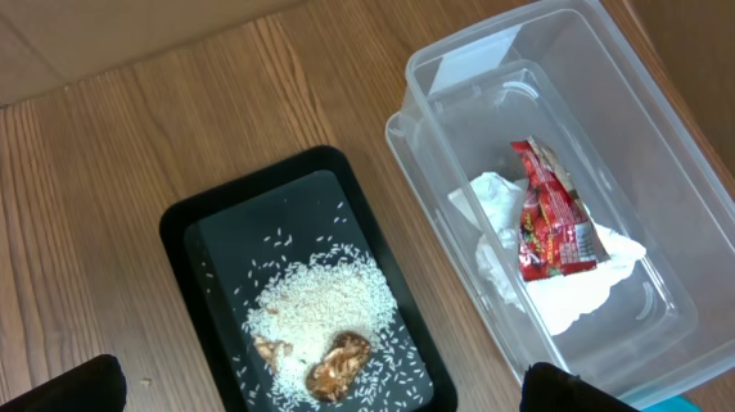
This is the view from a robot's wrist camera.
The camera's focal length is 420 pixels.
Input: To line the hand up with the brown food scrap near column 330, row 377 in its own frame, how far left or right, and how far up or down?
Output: 0.005 m right / 0.214 m down
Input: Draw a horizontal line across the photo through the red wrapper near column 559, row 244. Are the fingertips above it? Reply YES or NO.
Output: NO
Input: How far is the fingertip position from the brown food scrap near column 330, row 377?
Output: 0.302 m
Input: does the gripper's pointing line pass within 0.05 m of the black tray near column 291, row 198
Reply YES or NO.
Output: NO
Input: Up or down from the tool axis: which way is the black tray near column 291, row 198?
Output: down
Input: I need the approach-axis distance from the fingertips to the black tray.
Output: 0.324 m
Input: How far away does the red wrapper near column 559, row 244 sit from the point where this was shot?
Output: 0.359 m
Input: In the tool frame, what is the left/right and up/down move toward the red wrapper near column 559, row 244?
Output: 0.203 m right / 0.095 m down
